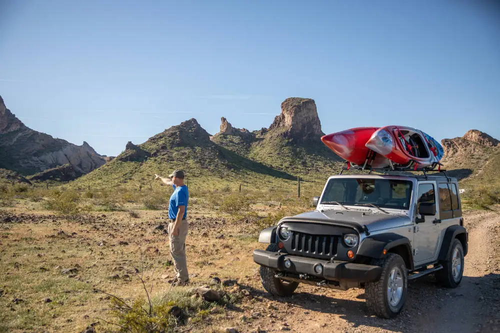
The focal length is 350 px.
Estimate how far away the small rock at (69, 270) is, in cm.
759.4
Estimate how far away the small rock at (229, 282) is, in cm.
641.8
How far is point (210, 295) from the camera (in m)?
5.414
